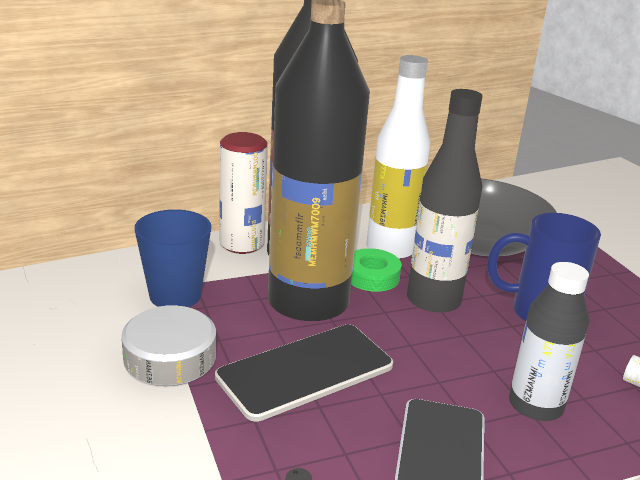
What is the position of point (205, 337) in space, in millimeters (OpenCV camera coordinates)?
(-104, 88, 702)

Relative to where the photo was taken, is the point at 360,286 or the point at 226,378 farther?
the point at 360,286

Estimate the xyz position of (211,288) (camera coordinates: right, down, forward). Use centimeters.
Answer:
(-11.7, 5.2, 83.8)

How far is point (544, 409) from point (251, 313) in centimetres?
30.3

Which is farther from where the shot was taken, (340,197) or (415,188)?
(415,188)

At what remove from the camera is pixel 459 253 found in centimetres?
79.3

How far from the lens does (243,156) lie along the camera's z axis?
33.24 inches

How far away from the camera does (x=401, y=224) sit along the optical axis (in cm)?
89.9

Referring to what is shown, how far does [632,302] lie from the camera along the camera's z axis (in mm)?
868

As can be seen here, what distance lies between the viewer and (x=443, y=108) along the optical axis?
135.1 cm

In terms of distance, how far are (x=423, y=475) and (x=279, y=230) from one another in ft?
0.905

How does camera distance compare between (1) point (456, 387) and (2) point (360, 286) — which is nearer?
(1) point (456, 387)

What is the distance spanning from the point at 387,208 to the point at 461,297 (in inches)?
5.34

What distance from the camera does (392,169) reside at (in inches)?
34.16

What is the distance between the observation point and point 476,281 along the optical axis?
88.6cm

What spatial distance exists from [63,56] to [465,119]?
557mm

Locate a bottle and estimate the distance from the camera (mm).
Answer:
[400,164], 862 mm

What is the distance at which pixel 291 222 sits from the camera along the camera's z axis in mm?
748
